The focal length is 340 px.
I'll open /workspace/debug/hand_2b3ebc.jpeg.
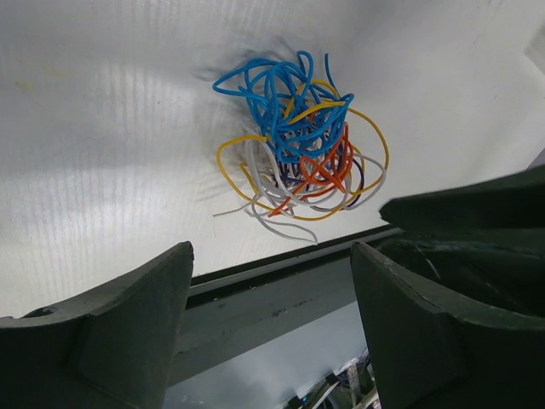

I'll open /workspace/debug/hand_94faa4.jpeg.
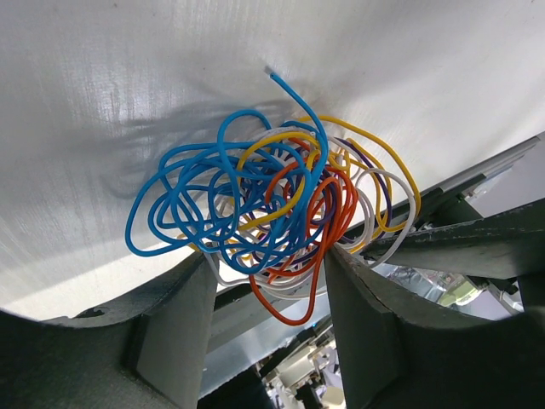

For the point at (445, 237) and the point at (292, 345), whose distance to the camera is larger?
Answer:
The point at (292, 345).
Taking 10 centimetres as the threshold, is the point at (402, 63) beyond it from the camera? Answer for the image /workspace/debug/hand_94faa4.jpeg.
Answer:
Yes.
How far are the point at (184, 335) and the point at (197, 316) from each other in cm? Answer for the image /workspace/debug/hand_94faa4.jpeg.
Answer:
1.3 centimetres.
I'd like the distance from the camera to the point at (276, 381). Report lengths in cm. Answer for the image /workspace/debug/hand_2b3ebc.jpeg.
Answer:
57.8 centimetres.
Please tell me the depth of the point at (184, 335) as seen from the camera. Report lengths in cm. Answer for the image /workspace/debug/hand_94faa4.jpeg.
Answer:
9.3 centimetres.
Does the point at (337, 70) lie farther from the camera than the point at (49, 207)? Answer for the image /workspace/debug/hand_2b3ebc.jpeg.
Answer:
Yes.
